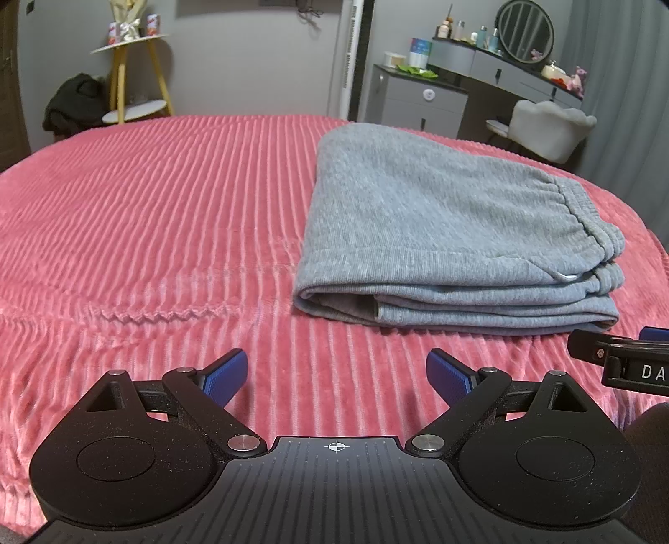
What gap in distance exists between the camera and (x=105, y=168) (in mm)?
359

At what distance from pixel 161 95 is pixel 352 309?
1.918 m

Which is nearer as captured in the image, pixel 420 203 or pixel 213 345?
pixel 213 345

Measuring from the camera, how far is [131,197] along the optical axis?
31.4 centimetres

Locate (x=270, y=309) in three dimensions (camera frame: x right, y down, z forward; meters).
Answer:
(-0.050, 0.022, 0.232)

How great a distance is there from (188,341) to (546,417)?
0.216 meters

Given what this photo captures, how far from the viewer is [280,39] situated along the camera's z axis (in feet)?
4.396

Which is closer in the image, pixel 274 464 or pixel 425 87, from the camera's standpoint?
pixel 274 464

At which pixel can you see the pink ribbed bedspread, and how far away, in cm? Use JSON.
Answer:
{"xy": [167, 234], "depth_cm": 27.7}

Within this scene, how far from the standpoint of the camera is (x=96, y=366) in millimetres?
170

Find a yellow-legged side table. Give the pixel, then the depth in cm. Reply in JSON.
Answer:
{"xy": [121, 83], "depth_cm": 104.1}

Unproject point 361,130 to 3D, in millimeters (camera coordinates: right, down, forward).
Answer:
(27, -172, 334)

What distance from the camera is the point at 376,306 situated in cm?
22.0

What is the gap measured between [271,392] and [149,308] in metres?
0.120

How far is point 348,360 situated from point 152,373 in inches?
5.41

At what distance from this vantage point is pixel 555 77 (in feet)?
4.070

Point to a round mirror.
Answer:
(524, 31)

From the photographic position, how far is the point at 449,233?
0.252m

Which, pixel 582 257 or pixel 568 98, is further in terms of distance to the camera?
pixel 568 98

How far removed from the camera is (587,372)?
0.213 meters
